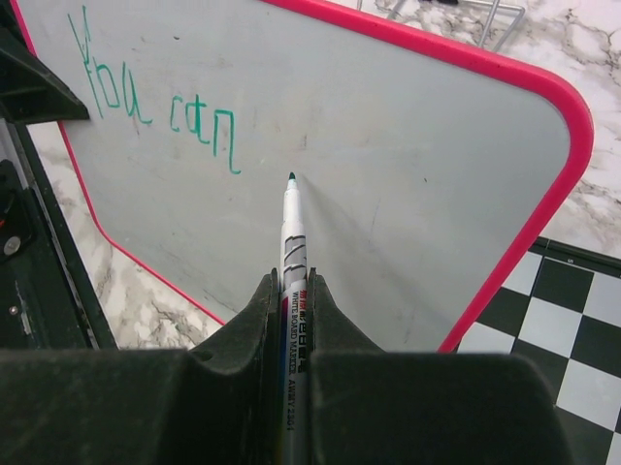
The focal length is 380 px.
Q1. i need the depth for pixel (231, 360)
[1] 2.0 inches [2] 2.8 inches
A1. [2] 2.8 inches

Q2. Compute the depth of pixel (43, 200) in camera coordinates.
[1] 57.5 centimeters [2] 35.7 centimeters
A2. [1] 57.5 centimeters

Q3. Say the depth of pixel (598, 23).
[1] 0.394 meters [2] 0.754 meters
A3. [1] 0.394 meters

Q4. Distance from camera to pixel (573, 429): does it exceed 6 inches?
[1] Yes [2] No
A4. [1] Yes

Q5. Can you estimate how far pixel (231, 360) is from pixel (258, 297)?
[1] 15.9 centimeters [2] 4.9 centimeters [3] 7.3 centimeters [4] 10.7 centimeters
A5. [2] 4.9 centimeters

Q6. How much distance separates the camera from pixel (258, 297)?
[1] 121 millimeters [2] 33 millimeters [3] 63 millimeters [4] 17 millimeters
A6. [1] 121 millimeters

